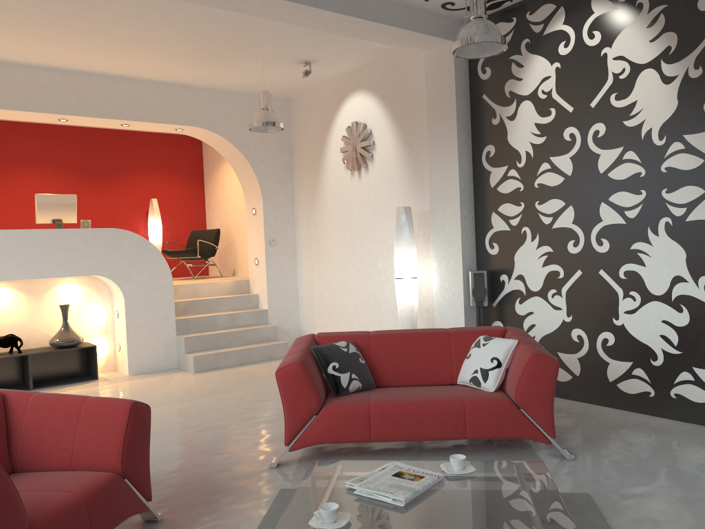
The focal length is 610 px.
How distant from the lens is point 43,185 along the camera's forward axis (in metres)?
9.38

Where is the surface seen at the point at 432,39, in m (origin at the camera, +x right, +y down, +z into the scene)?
(0.75, -2.11, 5.73)

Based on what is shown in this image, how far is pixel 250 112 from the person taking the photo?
26.8ft

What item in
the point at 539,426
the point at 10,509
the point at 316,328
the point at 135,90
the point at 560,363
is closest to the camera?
the point at 10,509

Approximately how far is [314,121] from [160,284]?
2888 mm

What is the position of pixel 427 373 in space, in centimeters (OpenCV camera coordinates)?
(55, 79, 442)

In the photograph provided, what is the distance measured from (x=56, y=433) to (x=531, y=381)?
2.68m

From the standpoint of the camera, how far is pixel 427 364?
444 cm

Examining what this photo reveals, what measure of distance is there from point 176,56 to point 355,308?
353cm

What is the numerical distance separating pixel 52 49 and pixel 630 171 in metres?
5.52

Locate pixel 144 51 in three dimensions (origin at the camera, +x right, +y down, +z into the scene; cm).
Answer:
(-214, -219, 629)

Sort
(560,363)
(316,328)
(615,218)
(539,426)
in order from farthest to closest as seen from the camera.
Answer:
(316,328) → (560,363) → (615,218) → (539,426)

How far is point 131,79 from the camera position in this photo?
723 centimetres

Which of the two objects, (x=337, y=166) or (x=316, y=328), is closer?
(x=337, y=166)

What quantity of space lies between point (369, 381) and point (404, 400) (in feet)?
1.51

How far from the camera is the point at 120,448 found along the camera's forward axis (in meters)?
2.89

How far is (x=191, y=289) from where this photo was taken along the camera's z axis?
26.9 feet

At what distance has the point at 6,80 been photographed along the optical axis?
6444 millimetres

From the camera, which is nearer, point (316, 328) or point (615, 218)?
point (615, 218)

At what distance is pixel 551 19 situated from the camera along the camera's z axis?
5.18 m

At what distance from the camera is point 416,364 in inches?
175

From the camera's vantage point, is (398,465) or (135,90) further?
(135,90)

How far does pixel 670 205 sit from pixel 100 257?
582 centimetres
